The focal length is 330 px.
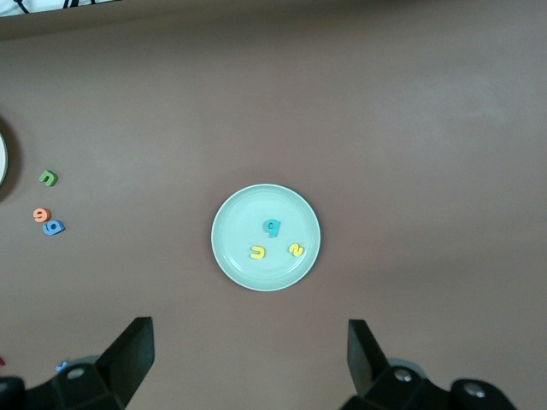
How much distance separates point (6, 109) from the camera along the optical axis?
0.608m

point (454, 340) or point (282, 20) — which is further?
point (454, 340)

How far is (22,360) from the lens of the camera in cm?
64.7

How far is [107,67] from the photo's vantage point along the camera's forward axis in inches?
23.70

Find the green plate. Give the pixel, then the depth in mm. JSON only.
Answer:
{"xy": [239, 214], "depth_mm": 621}

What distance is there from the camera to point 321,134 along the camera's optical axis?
61.3 cm

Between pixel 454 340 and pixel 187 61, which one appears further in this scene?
pixel 454 340

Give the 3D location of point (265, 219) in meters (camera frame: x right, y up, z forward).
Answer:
(-0.019, -0.024, 0.623)

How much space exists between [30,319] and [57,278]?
10.0cm

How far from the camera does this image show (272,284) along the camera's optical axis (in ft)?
2.033

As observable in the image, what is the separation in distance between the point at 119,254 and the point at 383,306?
0.519m

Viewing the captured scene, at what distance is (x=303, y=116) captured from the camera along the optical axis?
2.001ft

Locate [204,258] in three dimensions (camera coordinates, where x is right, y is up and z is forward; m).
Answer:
(-0.135, -0.099, 0.632)

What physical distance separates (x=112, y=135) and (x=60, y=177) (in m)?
0.128

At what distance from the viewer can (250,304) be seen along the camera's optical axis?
63.9cm

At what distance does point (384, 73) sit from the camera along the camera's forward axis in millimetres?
604

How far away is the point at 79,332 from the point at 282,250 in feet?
1.413
